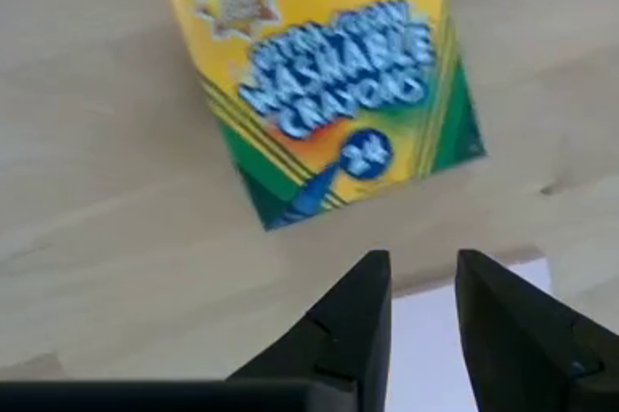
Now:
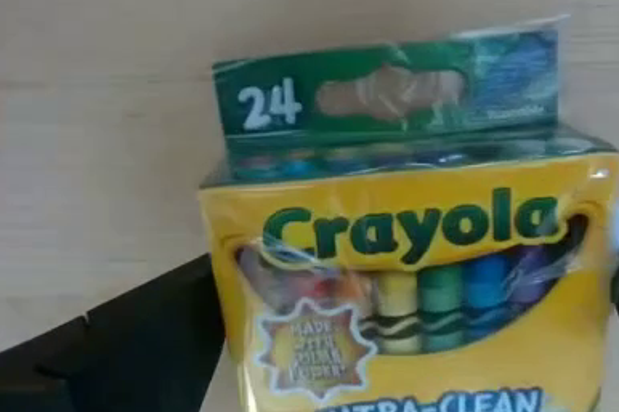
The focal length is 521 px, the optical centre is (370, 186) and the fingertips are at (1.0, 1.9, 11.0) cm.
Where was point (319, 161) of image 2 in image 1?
out of view
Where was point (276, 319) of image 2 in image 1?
out of view
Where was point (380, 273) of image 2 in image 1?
out of view
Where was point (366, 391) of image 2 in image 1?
[280, 24]
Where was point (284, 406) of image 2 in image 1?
[224, 49]
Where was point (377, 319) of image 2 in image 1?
out of view
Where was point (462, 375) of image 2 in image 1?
out of view
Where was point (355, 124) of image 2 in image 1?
out of view
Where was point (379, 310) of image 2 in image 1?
out of view
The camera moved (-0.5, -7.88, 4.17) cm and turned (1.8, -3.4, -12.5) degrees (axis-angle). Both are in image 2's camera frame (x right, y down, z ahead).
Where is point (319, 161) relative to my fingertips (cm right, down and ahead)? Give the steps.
Match in image 1: out of view, so can't triangulate
Depth ≈ 9.2 cm
Right of the camera = (x − centre x) × depth ÷ focal length = (319 − 370) × 9.2 ÷ 521 = -0.9 cm
Down from the camera = (y − centre y) × depth ÷ focal length = (161 − 186) × 9.2 ÷ 521 = -0.4 cm
From the fingertips = (right, down, depth) − fingertips = (-0.9, -0.4, 9.2) − (1.0, 1.9, 11.0) = (-1.9, -2.3, -1.8) cm
Between the fingers? no
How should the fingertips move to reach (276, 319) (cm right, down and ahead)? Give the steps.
Match in image 1: out of view, so can't triangulate
Depth ≈ 9.0 cm
Right of the camera = (x − centre x) × depth ÷ focal length = (276 − 370) × 9.0 ÷ 521 = -1.6 cm
Down from the camera = (y − centre y) × depth ÷ focal length = (319 − 186) × 9.0 ÷ 521 = 2.3 cm
From the fingertips = (right, down, depth) − fingertips = (-1.6, 2.3, 9.0) − (1.0, 1.9, 11.0) = (-2.6, 0.4, -2.0) cm
Between the fingers? maybe
